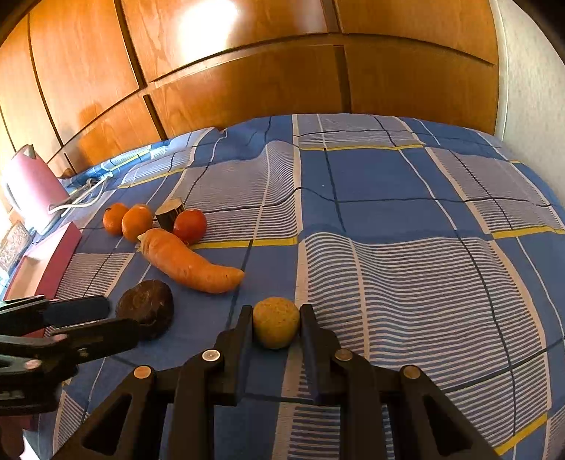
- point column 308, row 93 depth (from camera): 36.5 centimetres.
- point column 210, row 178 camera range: 26.9 centimetres.
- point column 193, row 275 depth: 13.7 centimetres.
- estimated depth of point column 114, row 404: 4.0 centimetres.
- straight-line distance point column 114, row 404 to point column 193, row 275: 9.9 centimetres.
